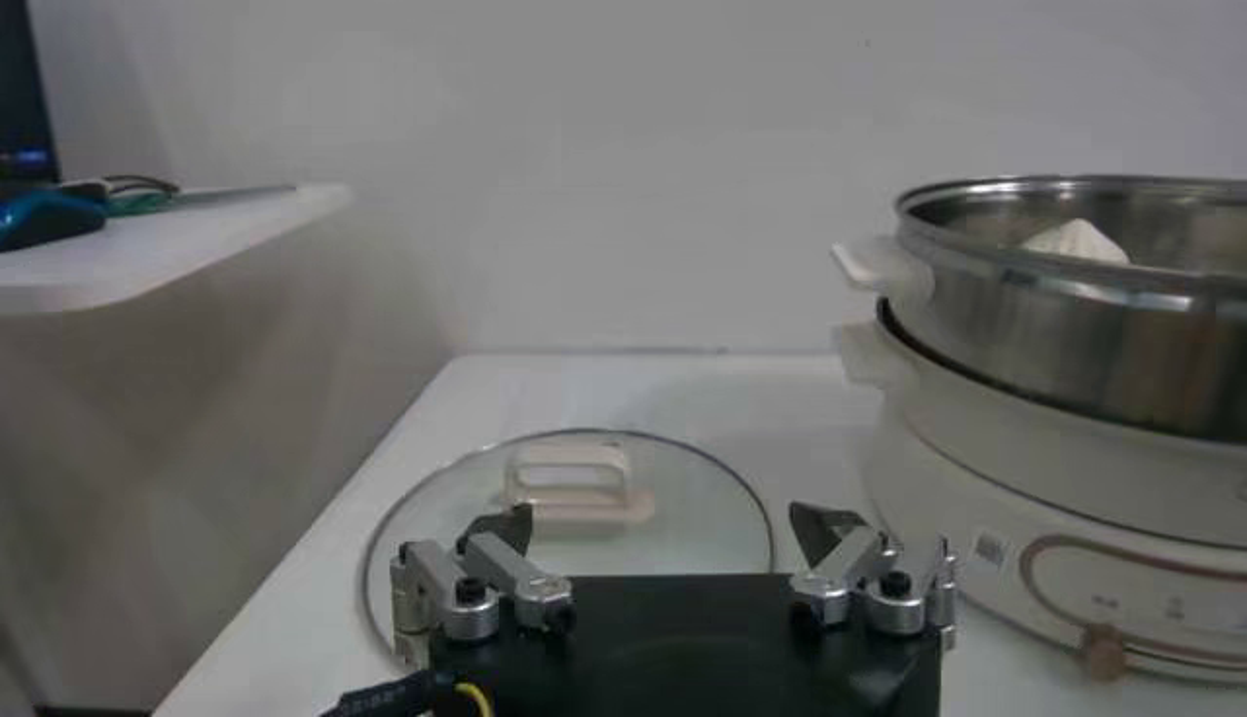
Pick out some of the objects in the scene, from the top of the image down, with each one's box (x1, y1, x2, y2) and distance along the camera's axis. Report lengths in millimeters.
metal steamer pot: [834, 175, 1247, 444], 268 mm
blue computer mouse: [0, 189, 107, 253], 398 mm
white electric cooker: [838, 304, 1247, 684], 309 mm
white electric cooker: [158, 355, 1247, 717], 589 mm
glass pot lid: [362, 429, 774, 645], 438 mm

